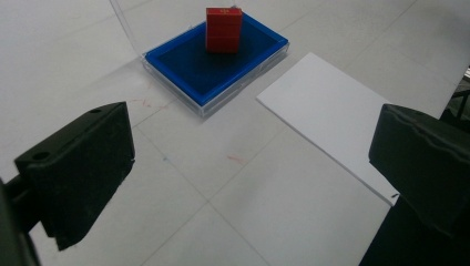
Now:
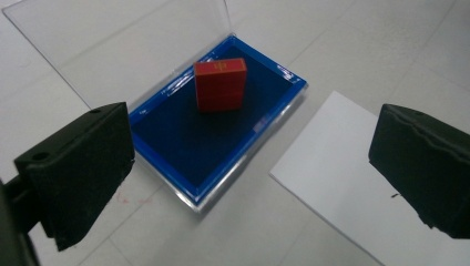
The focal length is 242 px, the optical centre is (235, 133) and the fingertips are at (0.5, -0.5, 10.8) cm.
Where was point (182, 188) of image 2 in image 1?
[191, 95]
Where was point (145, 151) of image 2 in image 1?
[167, 72]
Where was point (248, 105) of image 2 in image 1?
[243, 51]
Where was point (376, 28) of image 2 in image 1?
[349, 14]
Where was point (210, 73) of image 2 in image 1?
[216, 14]
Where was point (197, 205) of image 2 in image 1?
[202, 106]
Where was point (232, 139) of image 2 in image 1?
[229, 70]
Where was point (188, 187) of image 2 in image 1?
[196, 94]
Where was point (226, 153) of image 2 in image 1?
[225, 77]
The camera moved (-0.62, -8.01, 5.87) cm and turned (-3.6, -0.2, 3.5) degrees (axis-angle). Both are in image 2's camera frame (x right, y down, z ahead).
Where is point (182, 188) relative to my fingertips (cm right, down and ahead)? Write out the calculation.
Same point in image 1: (191, 95)
Lens distortion: small
Corrected for the turn = (191, 95) rotated by (3.6, 0.2, -3.5) degrees = (189, 82)
Parallax in y = 82 − 188 = -106 px
Pixels from centre = 82 − 133 = -51 px
Depth = (focal length × move down − pixels from centre × move ahead) ÷ parallax = (242 × (-8.01) − (-51) × 5.87) ÷ (-106) = (-1938.42 − (-299.37)) ÷ (-106) = -1639.05 ÷ (-106) = 15.5 cm
Right of the camera = (x − centre x) × depth ÷ focal length = (182 − 235) × 15.5 ÷ 242 = -3.4 cm
Down from the camera = (y − centre y) × depth ÷ focal length = (188 − 133) × 15.5 ÷ 242 = 3.5 cm
From the fingertips = (right, down, depth) − fingertips = (-3.4, 3.5, 15.5) − (0.5, -0.5, 10.8) = (-3.9, 4.0, 4.7) cm
Is that point where the fingertips would close? no
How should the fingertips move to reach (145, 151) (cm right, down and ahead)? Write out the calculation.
Same point in image 1: (167, 72)
Lens distortion: small
Corrected for the turn = (167, 72) rotated by (3.6, 0.2, -3.5) degrees = (163, 60)
Parallax in y = 60 − 151 = -91 px
Pixels from centre = 60 − 133 = -73 px
Depth = (focal length × move down − pixels from centre × move ahead) ÷ parallax = (242 × (-8.01) − (-73) × 5.87) ÷ (-91) = (-1938.42 − (-428.51)) ÷ (-91) = -1509.91 ÷ (-91) = 16.6 cm
Right of the camera = (x − centre x) × depth ÷ focal length = (145 − 235) × 16.6 ÷ 242 = -6.2 cm
Down from the camera = (y − centre y) × depth ÷ focal length = (151 − 133) × 16.6 ÷ 242 = 1.2 cm
From the fingertips = (right, down, depth) − fingertips = (-6.2, 1.2, 16.6) − (0.5, -0.5, 10.8) = (-6.7, 1.7, 5.8) cm
Is that point where the fingertips would close? no
